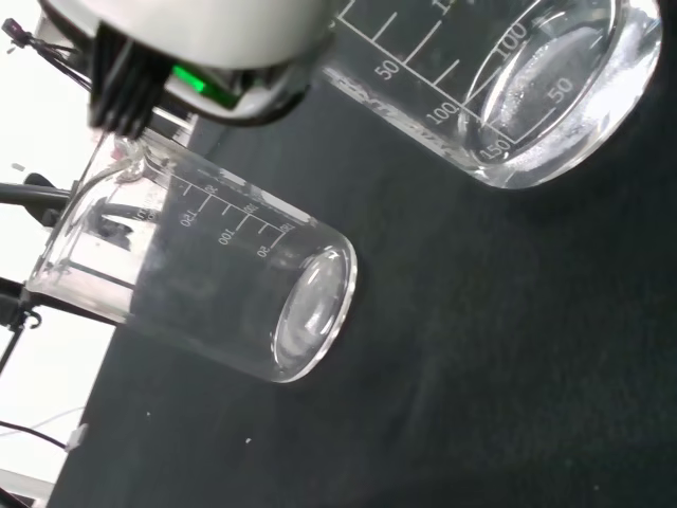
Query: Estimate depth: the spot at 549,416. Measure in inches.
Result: ~5.3 in.
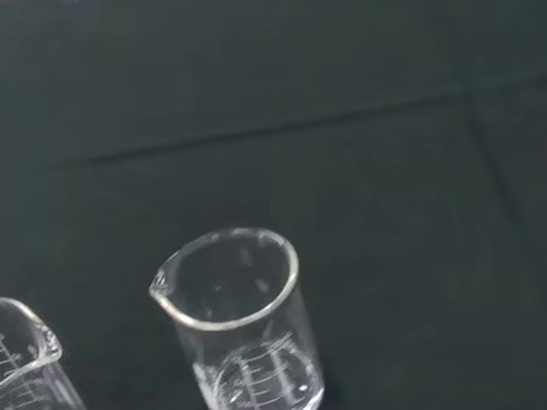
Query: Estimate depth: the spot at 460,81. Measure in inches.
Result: ~25.5 in.
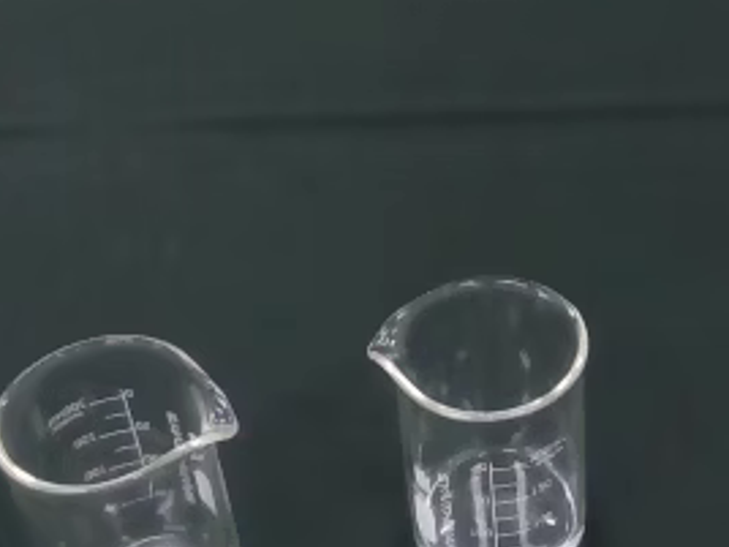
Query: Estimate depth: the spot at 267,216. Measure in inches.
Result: ~29.8 in.
